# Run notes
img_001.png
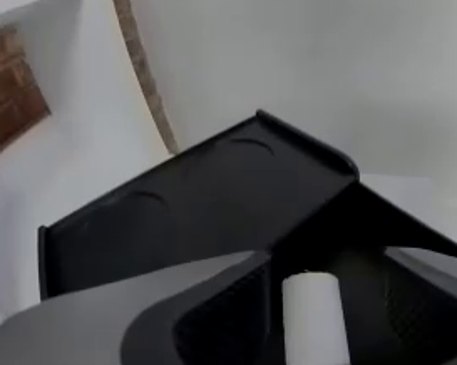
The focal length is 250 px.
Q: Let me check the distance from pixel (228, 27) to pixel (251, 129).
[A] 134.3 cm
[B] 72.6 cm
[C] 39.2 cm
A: [C]
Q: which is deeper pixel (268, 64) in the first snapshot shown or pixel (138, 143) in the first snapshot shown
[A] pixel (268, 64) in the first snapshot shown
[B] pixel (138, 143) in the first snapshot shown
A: [A]
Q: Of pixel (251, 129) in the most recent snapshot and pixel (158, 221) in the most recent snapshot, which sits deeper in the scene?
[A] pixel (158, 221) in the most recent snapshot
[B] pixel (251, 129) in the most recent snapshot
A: [B]
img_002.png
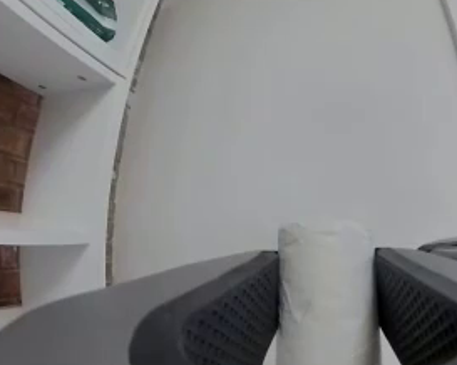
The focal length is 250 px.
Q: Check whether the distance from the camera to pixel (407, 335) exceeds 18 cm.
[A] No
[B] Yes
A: [A]
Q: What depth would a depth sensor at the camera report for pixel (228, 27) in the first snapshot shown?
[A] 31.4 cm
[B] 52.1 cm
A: [B]
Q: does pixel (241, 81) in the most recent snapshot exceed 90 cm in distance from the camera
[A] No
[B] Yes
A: [A]
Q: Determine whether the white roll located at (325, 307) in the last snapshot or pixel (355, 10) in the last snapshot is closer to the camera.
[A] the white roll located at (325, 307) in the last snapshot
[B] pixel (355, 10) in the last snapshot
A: [A]
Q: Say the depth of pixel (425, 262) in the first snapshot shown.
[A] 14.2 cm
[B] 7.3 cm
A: [B]
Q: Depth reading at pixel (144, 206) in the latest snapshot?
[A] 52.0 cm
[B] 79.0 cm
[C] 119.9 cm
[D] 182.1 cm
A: [B]
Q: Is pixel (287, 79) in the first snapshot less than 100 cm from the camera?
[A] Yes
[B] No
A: [A]
